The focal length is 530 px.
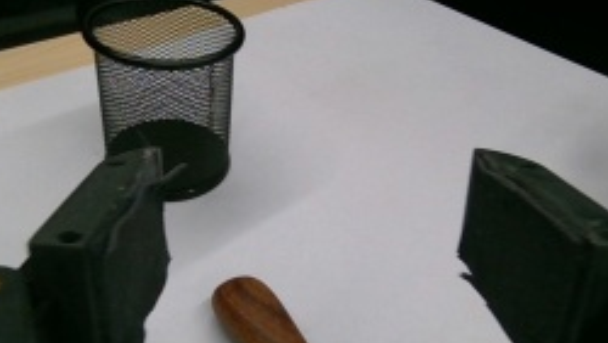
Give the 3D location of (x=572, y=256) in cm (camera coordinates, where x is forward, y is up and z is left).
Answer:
(7.6, -1.2, -3.8)

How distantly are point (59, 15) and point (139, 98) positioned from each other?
6.146 ft

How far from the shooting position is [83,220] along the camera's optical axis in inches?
3.03

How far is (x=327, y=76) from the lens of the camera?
481 millimetres

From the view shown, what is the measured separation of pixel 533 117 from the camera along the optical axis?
47.5cm

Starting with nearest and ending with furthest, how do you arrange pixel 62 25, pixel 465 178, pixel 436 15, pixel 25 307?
pixel 25 307
pixel 465 178
pixel 436 15
pixel 62 25

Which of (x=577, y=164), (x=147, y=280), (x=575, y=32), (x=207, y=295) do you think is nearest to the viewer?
(x=147, y=280)

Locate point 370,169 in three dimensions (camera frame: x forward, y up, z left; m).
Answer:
(0.384, 0.001, -0.048)

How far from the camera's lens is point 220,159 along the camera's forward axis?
335mm

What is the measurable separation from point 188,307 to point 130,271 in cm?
19.6

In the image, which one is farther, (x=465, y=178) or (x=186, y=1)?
(x=465, y=178)

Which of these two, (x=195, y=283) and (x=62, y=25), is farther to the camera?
(x=62, y=25)

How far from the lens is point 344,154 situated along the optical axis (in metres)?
0.392

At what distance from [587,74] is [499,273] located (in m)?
0.549

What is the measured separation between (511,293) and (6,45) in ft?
6.321

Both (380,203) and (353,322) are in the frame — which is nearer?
(353,322)

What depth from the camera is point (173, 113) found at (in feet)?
0.946

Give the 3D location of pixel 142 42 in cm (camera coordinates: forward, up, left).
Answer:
(33.1, 8.1, 10.2)

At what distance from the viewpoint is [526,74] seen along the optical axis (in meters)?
0.543

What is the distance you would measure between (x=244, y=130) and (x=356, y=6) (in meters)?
0.292

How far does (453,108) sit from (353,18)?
182 millimetres

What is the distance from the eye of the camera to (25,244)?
0.931ft

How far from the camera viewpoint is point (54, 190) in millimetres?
319
